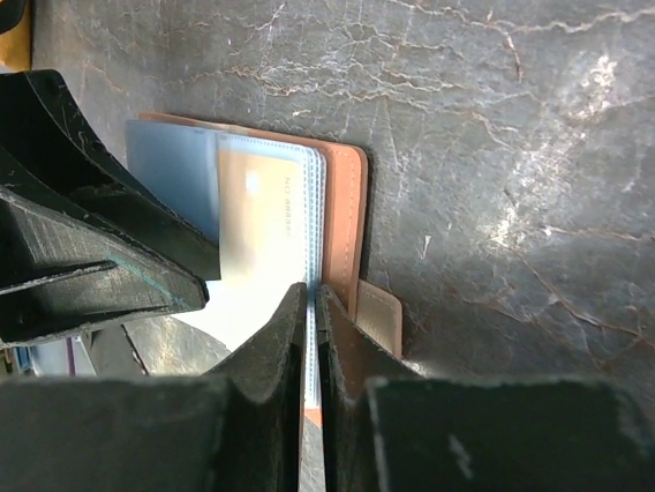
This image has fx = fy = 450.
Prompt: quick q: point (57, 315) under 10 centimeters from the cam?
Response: No

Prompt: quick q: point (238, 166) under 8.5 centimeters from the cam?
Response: No

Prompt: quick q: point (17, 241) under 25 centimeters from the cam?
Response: Yes

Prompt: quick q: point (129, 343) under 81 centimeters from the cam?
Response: Yes

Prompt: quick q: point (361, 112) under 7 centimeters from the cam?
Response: No

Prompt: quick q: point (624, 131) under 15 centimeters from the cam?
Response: Yes

